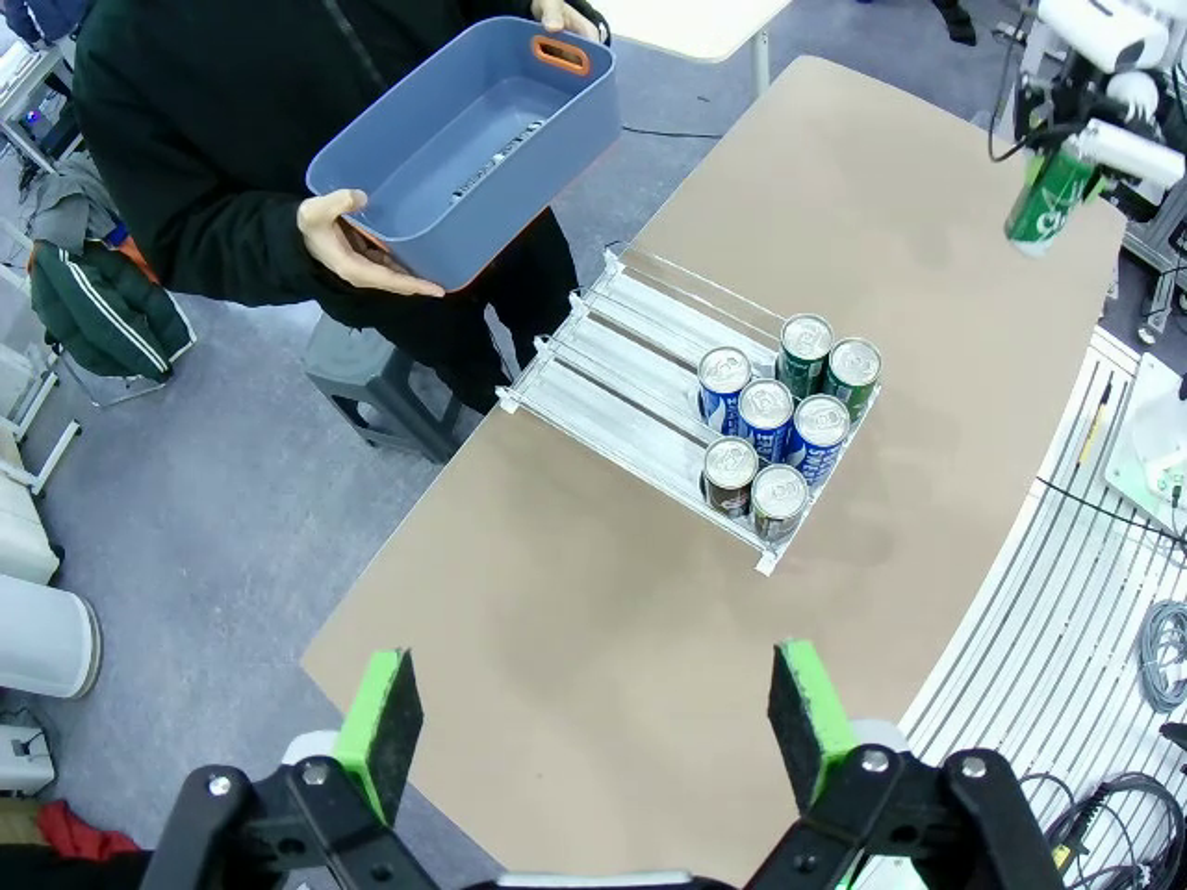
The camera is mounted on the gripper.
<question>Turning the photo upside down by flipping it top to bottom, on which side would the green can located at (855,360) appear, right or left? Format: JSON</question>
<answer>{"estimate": "right"}</answer>
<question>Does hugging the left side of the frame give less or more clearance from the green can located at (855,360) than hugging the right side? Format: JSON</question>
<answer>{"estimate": "more"}</answer>
